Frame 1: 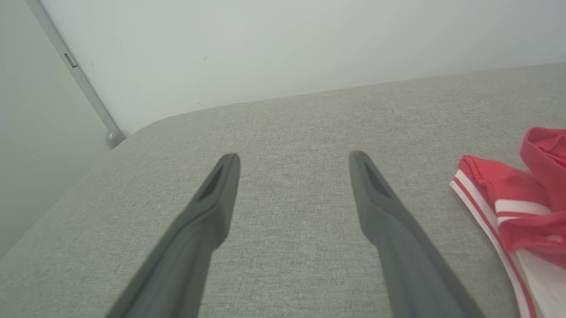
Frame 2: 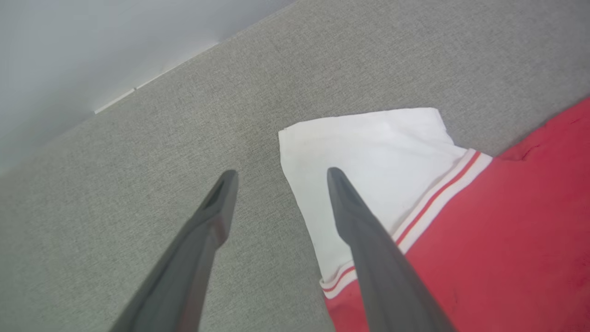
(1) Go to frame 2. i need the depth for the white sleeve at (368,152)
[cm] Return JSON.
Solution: {"result_cm": 18.9}
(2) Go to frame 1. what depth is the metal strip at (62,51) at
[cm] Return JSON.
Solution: {"result_cm": 70.7}
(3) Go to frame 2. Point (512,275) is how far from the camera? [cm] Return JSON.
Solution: {"result_cm": 17.7}
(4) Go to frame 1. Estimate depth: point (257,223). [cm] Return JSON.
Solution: {"result_cm": 24.5}
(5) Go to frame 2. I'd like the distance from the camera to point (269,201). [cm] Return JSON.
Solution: {"result_cm": 18.9}
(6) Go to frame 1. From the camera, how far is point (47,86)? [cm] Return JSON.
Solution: {"result_cm": 67.1}
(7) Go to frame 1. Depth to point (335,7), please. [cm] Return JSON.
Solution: {"result_cm": 53.7}
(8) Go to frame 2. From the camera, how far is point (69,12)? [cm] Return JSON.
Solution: {"result_cm": 24.3}
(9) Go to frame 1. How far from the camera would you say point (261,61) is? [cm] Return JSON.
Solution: {"result_cm": 64.2}
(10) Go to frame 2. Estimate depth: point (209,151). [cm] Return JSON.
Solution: {"result_cm": 20.0}
